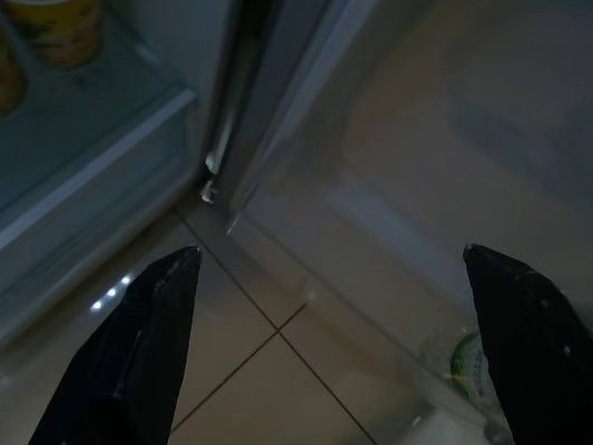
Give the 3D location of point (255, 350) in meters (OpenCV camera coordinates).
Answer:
(-0.064, 0.199, 0.703)

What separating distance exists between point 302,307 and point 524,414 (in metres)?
0.66

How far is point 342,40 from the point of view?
8.68 inches

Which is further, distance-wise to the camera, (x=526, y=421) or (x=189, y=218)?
(x=189, y=218)

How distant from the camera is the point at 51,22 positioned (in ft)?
1.02

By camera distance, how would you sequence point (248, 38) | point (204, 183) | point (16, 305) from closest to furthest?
point (248, 38) → point (16, 305) → point (204, 183)

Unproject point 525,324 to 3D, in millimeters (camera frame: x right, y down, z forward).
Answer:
(42, 19, 82)

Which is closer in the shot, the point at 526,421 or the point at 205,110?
the point at 526,421

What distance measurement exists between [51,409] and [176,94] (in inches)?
15.92

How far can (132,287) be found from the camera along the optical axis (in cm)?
8.6

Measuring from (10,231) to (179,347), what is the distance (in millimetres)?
349

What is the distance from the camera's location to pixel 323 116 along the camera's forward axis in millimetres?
319

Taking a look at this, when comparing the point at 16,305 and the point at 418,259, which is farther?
the point at 16,305

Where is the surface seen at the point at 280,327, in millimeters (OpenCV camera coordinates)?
(-25, 166, 718)

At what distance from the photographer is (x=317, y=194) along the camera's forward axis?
41.1cm

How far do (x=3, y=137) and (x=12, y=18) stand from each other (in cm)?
11.3

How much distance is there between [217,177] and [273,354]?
0.29m

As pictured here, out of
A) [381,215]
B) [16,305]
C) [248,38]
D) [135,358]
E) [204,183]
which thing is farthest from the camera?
[204,183]

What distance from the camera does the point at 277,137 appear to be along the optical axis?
1.098ft

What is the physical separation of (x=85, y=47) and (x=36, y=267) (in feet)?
0.84

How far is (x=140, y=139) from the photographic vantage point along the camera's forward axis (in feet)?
1.37

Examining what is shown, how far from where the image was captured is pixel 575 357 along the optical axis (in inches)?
2.76

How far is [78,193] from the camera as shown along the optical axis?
0.41 meters
